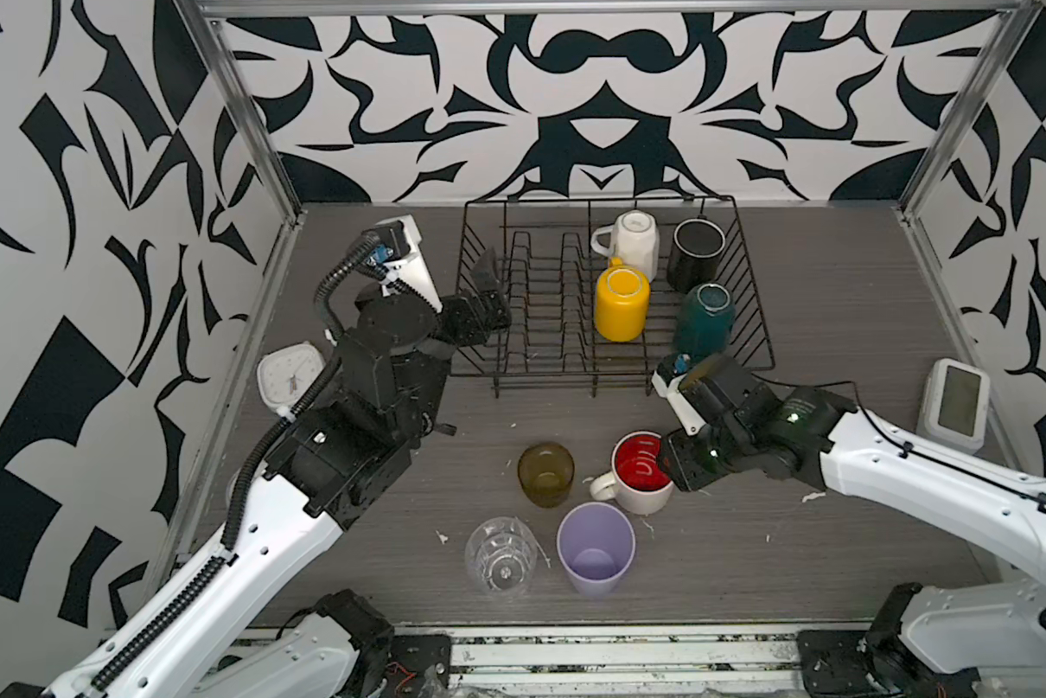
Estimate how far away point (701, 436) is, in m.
0.72
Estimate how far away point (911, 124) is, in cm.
115.0
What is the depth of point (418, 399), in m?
0.52
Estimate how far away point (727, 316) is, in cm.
92.0
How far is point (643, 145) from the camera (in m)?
1.18
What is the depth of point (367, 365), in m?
0.47
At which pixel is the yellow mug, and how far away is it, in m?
(622, 291), 0.958 m
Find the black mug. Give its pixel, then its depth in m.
(698, 245), 1.018 m
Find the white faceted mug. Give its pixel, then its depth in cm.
(634, 234), 101.2 cm
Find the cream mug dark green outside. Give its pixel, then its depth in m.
(708, 308), 0.921 m
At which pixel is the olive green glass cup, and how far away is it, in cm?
(545, 472), 89.5 cm
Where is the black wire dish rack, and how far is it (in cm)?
(615, 285), 96.0 cm
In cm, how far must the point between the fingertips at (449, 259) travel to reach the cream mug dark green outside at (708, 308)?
39.8
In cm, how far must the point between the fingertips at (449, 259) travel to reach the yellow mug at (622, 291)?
33.5
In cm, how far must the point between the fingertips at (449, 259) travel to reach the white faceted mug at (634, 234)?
39.3
